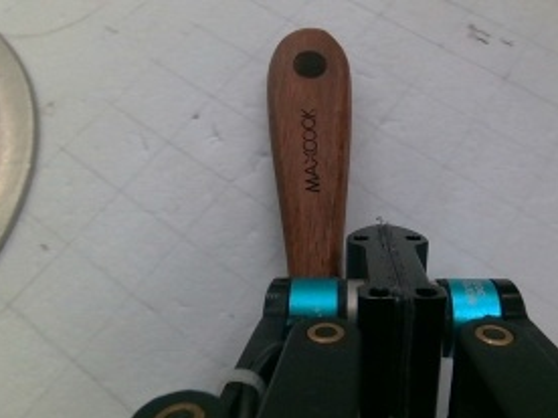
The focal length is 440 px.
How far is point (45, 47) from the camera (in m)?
0.140
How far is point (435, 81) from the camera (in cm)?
13.7
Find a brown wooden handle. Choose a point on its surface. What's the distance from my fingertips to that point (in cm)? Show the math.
Where the fingertips would meet: at (377, 271), depth ~ 11.4 cm
Brown wooden handle: at (308, 71), depth ~ 10.3 cm
Ahead = object depth - fingertip depth = 10.3 - 11.4 = -1.1 cm
Right of the fingertips ~ -1.7 cm
Down from the fingertips ~ -4.8 cm
Distance = sqrt(ahead**2 + right**2 + down**2) = sqrt((-1.1)**2 + (-1.7)**2 + (-4.8)**2) = 5.2 cm
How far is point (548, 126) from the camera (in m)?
0.132
